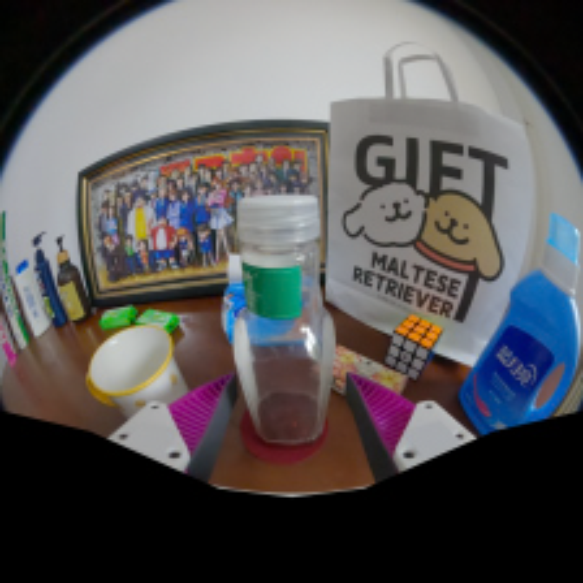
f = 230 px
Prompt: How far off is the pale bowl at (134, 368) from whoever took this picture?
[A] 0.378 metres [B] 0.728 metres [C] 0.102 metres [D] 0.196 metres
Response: D

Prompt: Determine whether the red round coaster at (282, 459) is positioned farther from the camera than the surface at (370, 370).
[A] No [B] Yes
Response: A

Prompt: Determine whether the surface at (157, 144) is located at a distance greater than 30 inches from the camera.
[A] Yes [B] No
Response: B

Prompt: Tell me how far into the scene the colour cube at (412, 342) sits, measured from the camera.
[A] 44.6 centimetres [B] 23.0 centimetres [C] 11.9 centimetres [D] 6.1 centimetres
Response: B

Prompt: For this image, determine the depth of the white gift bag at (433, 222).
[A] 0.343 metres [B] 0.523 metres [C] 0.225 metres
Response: C

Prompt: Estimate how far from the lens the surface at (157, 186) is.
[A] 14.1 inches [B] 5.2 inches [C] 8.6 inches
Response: A

